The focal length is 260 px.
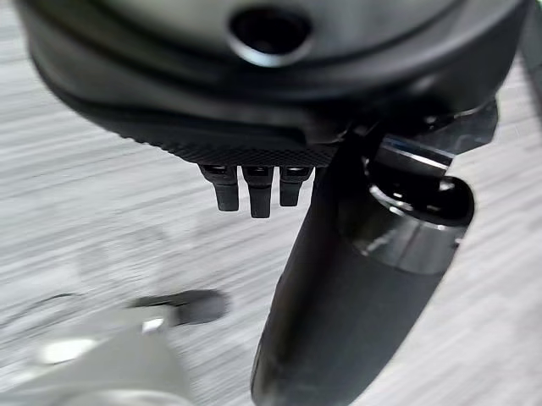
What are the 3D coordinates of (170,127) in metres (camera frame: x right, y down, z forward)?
(-0.028, -0.021, 0.063)

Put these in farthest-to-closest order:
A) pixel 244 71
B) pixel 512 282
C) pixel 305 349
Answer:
pixel 512 282 > pixel 305 349 > pixel 244 71

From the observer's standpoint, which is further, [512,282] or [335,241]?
[512,282]

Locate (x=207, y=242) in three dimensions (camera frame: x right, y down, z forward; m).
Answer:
(-0.167, 0.063, 0.558)

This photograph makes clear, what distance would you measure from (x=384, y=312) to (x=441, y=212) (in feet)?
0.09

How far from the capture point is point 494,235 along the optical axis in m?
0.84

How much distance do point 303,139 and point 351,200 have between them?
0.068 feet

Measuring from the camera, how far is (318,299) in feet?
0.23

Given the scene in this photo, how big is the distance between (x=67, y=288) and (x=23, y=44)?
1.543 feet

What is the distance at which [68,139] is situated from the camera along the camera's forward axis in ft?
1.62

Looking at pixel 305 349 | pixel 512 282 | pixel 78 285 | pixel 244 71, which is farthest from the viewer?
pixel 512 282

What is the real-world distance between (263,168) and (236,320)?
0.52 metres

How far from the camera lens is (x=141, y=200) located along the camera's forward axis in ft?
1.73

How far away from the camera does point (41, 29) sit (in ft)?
0.14

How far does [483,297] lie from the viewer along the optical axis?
0.81 meters

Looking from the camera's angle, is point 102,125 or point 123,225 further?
point 123,225

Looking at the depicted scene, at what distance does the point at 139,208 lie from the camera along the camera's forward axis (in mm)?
525

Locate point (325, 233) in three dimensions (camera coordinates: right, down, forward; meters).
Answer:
(0.011, 0.005, 0.067)

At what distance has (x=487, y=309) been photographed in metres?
0.81

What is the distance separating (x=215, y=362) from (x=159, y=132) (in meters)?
0.60

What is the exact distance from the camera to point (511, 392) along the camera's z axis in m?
0.83

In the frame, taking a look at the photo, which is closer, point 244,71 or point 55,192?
point 244,71

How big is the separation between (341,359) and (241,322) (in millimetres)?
544
